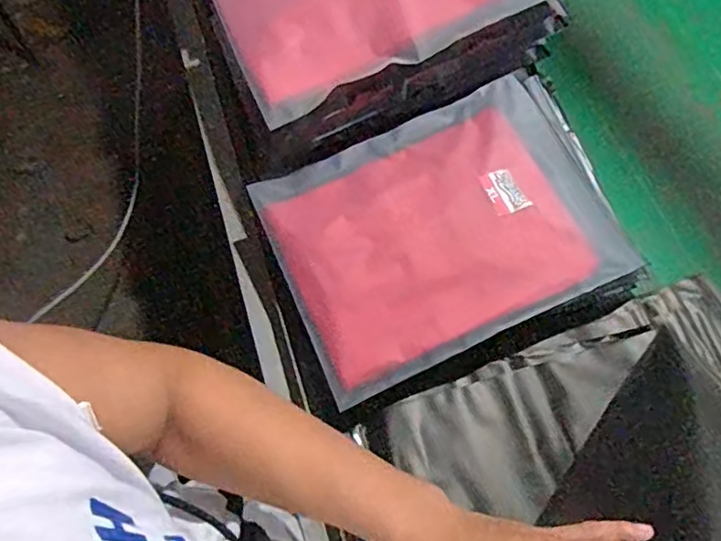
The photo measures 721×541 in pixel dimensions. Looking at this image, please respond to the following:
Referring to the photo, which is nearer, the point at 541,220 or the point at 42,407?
the point at 42,407

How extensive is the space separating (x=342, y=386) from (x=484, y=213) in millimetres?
226

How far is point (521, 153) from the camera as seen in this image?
0.639 metres

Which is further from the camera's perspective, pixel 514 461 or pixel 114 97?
pixel 514 461

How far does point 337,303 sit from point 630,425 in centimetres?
28.0

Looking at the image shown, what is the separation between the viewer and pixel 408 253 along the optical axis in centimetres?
60.4

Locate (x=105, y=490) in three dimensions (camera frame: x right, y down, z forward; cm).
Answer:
(-11.9, 10.3, 28.1)

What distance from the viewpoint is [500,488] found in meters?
0.555

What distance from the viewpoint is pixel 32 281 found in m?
0.581

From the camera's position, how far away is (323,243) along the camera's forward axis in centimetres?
60.1

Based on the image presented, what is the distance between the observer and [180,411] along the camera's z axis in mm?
407

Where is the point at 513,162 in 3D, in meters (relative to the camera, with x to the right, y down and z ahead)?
(0.160, -0.114, 0.633)

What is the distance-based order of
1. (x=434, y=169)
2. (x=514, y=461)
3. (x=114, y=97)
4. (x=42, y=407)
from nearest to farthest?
(x=42, y=407) → (x=114, y=97) → (x=514, y=461) → (x=434, y=169)

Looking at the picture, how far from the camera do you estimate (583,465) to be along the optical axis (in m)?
0.482

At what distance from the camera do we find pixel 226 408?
0.417 metres

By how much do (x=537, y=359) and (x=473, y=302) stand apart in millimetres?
104

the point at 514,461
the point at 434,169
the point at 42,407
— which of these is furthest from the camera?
the point at 434,169

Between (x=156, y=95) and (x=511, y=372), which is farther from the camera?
(x=511, y=372)

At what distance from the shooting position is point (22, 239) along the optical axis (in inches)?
21.67

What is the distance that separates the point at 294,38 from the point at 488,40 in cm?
20.7

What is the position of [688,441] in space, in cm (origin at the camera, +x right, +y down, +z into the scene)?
(28.0, 14.6, 51.6)

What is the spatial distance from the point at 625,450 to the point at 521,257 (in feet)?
0.654

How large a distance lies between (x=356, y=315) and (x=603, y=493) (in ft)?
0.852
